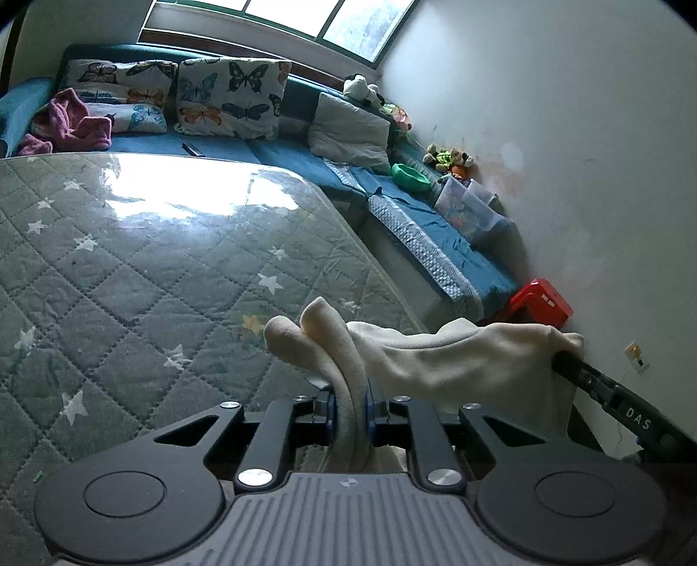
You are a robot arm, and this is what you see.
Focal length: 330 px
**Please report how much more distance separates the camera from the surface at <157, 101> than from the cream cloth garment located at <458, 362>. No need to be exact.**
89 cm

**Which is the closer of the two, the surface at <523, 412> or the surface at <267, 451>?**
the surface at <267, 451>

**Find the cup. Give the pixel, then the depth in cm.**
not in view

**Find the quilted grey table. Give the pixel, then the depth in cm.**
<131, 270>, 24 cm

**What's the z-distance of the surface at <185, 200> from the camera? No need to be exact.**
34 cm

